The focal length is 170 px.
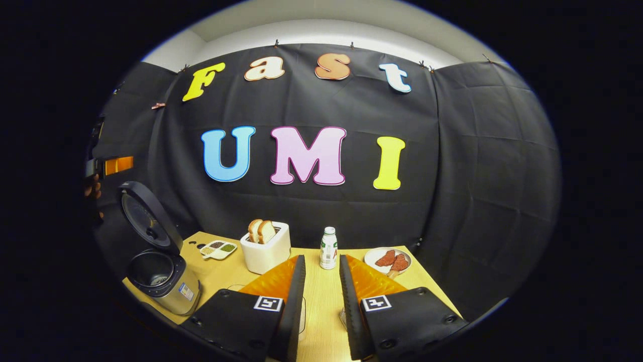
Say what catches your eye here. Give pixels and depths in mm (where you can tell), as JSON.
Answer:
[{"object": "white toaster", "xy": [266, 249], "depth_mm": 458}, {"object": "rice cooker", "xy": [166, 286]}, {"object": "wooden table", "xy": [216, 274], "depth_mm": 416}, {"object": "small bottle", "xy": [328, 249], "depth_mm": 531}]

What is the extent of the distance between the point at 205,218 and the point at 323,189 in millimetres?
710

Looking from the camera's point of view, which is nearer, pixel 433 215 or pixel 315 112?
pixel 315 112

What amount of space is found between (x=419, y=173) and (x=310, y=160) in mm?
615

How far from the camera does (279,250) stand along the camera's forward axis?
0.532 m

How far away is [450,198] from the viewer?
0.697 meters

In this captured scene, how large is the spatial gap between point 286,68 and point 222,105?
1.403ft

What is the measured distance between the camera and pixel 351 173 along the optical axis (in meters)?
0.766

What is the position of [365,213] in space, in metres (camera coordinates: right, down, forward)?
(0.226, 0.171, 0.801)

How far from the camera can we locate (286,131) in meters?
0.714

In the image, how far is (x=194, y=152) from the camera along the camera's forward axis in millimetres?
667

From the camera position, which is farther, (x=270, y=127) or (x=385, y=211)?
(x=385, y=211)

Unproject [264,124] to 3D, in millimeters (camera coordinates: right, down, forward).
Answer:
(-285, -334, 700)

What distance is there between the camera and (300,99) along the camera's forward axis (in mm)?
695

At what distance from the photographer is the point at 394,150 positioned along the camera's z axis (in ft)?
2.518

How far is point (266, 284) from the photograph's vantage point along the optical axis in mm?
90

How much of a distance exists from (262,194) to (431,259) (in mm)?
1075
